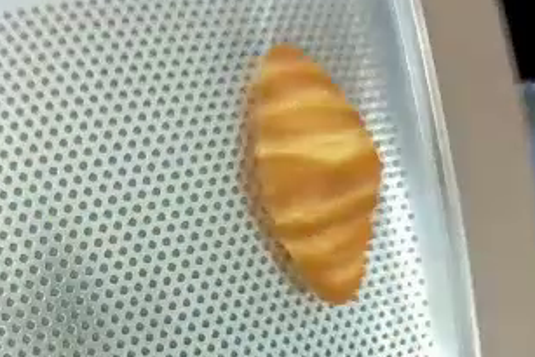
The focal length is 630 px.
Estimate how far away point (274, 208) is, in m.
0.34
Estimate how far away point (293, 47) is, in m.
0.34
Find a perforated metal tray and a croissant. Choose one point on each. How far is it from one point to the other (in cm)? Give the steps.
Perforated metal tray: pixel (14, 241), depth ≈ 31.2 cm
Croissant: pixel (312, 164), depth ≈ 31.8 cm
Gap across the image ≈ 16.0 cm
Depth gap = 31.8 - 31.2 = 0.6 cm
Straight-line distance = √(gap across the image² + depth gap²) = √(16.0² + 0.6²) = 16.0 cm
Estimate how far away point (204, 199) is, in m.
0.35
